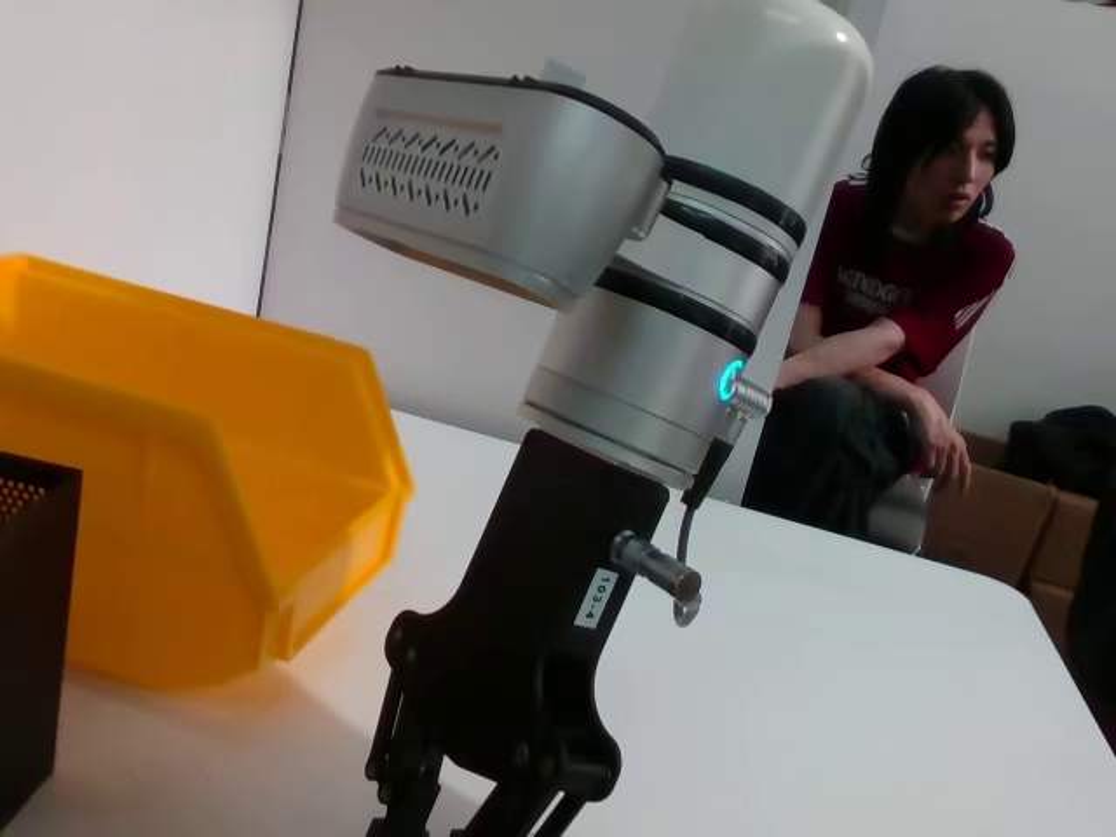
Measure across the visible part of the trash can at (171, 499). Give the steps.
Real size ~ 17.4 cm
Endpoints: (121, 681), (224, 309)
Size in the image = sqrt((224 - 121)**2 + (681 - 309)**2) = 386 px
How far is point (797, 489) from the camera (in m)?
1.82
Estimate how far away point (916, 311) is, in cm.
173.7
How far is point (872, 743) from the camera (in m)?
0.49
